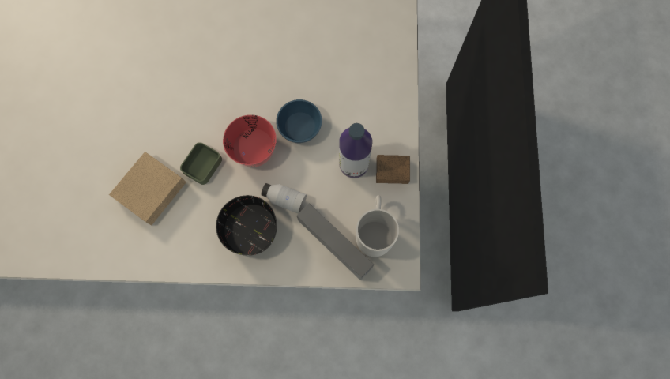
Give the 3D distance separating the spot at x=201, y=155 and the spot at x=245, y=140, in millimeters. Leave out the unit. 106
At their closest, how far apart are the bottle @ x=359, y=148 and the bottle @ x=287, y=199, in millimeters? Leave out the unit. 99
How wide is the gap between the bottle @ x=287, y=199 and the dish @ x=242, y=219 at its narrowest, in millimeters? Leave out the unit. 11
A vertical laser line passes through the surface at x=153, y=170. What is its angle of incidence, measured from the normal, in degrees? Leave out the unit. 0
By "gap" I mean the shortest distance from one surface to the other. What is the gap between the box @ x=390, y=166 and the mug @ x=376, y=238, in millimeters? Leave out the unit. 49
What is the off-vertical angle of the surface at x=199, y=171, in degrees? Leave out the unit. 90
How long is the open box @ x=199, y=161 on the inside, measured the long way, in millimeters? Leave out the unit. 75
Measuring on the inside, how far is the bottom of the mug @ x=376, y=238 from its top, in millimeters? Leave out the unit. 102
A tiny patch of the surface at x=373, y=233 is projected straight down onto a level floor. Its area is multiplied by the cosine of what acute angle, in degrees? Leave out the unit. 0
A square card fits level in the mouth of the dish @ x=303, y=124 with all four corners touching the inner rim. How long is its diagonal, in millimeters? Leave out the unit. 97
